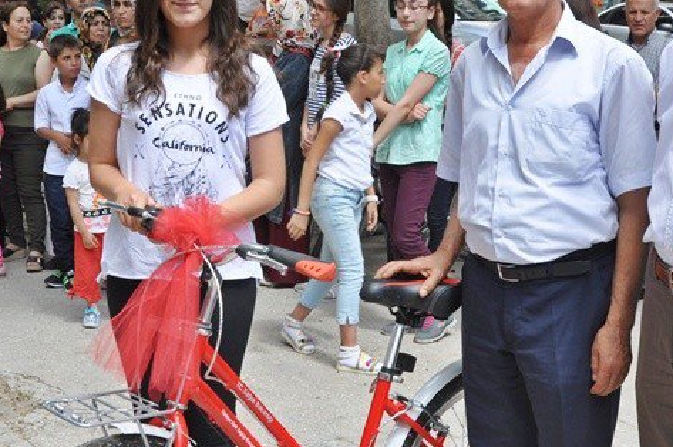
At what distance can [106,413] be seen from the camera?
277 cm

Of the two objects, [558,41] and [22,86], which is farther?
[22,86]

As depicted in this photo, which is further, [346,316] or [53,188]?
[53,188]

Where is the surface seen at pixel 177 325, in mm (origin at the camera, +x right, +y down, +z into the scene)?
(-398, 254, 2921)

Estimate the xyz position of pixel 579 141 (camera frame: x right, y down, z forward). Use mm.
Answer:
(608, -205, 2959)

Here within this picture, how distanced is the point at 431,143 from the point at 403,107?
26 cm

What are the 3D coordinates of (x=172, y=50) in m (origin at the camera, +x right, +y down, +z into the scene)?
(-0.45, -0.48, 3.25)

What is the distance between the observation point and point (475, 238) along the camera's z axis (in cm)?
312

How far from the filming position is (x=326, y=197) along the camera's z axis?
6.12 metres

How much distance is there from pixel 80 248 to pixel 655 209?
453 centimetres

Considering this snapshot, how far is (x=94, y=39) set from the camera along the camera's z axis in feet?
26.4

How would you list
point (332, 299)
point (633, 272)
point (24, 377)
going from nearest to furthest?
1. point (633, 272)
2. point (24, 377)
3. point (332, 299)

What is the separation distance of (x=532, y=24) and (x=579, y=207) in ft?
1.57

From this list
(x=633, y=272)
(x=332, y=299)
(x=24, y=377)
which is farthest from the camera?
(x=332, y=299)

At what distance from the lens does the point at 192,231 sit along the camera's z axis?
117 inches

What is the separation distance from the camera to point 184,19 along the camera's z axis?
124 inches

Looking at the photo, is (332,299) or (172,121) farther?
(332,299)

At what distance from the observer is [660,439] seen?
2898 mm

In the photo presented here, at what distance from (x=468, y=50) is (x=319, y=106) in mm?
3812

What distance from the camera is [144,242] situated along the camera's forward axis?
3213 millimetres

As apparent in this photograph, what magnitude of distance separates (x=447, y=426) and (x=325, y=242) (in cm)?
304

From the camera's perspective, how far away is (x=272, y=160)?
3.27m

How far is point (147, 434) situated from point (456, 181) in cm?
116
